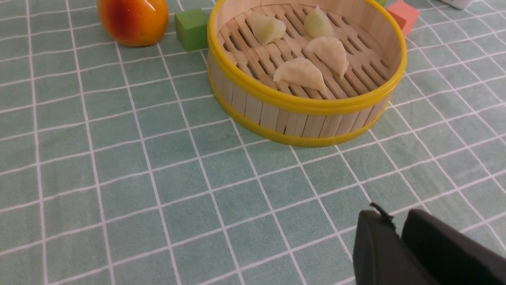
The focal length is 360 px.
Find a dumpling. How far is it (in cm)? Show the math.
Position in the image: (297, 71)
Edge pixels: (278, 67), (322, 77)
Apparent span = √((322 − 278)² + (77 − 67)²) = 45 px
True span ≈ 4.8 cm
Depth = focal length × true span / apparent span = 360 × 4.8 / 45 = 38.4 cm
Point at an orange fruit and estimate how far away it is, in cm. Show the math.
Position in the image: (134, 19)
Edge pixels: (101, 23), (167, 23)
Apparent span = 167 − 101 = 66 px
True span ≈ 7.4 cm
Depth = focal length × true span / apparent span = 360 × 7.4 / 66 = 40.4 cm
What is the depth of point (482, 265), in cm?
8.6
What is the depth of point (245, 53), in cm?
41.7
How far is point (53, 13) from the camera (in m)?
0.47
